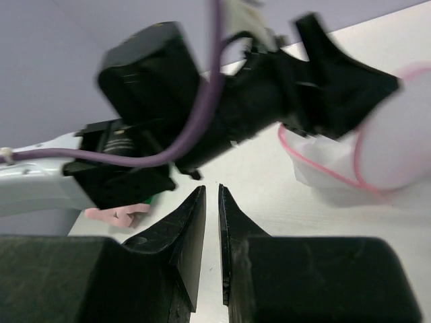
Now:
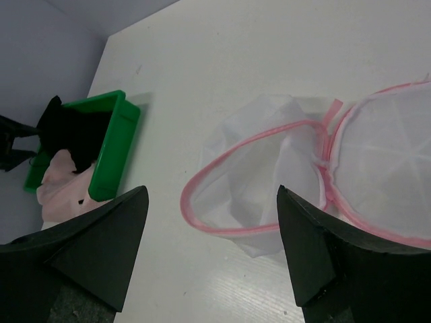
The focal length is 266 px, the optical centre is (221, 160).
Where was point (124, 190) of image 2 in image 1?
[158, 198]
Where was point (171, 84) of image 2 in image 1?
hidden
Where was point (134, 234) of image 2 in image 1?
on the gripper
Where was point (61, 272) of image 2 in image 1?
on the gripper
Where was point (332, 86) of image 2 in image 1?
hidden
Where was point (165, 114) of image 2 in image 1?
hidden
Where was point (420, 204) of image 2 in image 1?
[384, 189]
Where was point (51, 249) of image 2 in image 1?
on the gripper
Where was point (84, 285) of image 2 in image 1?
on the gripper
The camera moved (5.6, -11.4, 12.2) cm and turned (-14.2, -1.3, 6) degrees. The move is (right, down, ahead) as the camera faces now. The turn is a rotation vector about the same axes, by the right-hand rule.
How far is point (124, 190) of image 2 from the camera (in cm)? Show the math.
In image 1: (158, 198)
Lens distortion: small
Corrected for the turn = (158, 198) rotated by (14.2, 1.3, -6) degrees = (166, 138)
Shift in y = 138 − 190 = -52 px
Pixels from centre = 138 − 160 = -22 px
Depth = (focal length × move down − pixels from centre × move ahead) ÷ shift = (266 × (-11.4) − (-22) × 12.2) ÷ (-52) = (-3032.4 − (-268.4)) ÷ (-52) = -2764 ÷ (-52) = 53.2 cm
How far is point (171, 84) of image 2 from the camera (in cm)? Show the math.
In image 1: hidden, so can't triangulate
Depth ≈ 54.1 cm
